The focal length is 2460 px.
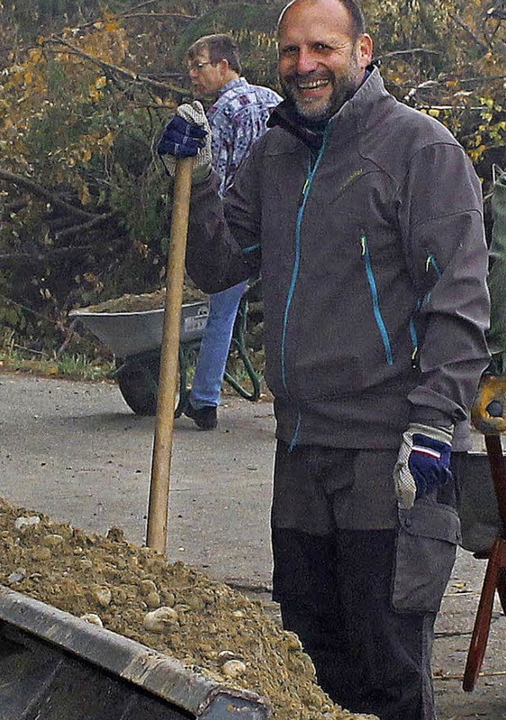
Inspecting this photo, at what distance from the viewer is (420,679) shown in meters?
6.31

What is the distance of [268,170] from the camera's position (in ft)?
22.2

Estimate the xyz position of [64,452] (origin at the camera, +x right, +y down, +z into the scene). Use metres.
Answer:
(-1.19, 0.58, 15.52)

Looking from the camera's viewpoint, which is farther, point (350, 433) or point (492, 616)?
point (492, 616)

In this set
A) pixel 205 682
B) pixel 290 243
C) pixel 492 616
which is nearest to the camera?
pixel 205 682

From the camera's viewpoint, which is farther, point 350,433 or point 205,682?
point 350,433

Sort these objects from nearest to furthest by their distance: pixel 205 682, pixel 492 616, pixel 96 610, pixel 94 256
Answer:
pixel 205 682, pixel 96 610, pixel 492 616, pixel 94 256

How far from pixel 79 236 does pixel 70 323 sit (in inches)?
40.7

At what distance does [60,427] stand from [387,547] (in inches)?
425

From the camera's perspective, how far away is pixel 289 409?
21.6 feet

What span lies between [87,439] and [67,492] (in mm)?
2567

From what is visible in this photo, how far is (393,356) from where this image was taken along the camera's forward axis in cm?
624

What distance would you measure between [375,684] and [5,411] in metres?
12.2

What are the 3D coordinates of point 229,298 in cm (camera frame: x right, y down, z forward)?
(-15, -38, 1531)

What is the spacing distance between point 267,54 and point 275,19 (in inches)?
36.0

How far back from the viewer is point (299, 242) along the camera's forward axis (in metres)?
6.43

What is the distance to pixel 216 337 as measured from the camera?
1540cm

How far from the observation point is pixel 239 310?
17.6 m

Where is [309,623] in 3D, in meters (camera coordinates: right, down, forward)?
(0.15, 0.72, 6.72)

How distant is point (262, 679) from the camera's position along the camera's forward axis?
4.86 meters

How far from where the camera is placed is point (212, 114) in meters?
14.4

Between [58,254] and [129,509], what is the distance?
15927 mm

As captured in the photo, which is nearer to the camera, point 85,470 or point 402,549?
point 402,549
